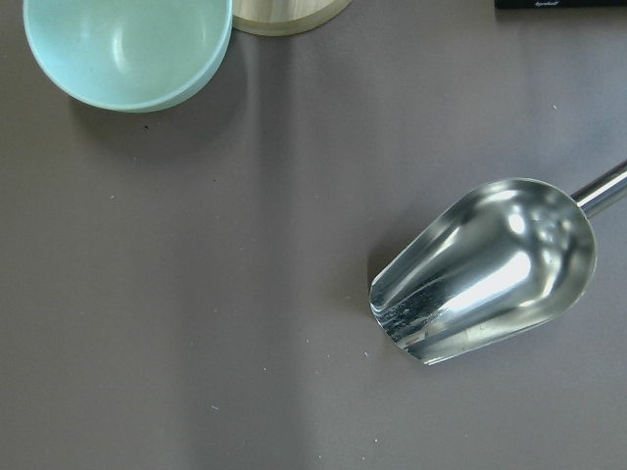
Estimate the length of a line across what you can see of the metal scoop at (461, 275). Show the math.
Real size ≈ 14.8 cm
Edges: (373, 313), (589, 222)
Size in pixels = √((589 - 373)² + (313 - 222)²) = 234 px
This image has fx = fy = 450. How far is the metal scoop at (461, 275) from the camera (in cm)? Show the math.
Depth = focal length × real size / size in pixels = 450 × 14.8 / 234 = 28.5 cm
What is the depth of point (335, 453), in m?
0.328
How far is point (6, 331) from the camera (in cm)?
34.0
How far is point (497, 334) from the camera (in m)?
0.304
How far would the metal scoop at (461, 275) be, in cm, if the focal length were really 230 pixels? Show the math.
Depth = focal length × real size / size in pixels = 230 × 14.8 / 234 = 14.5 cm
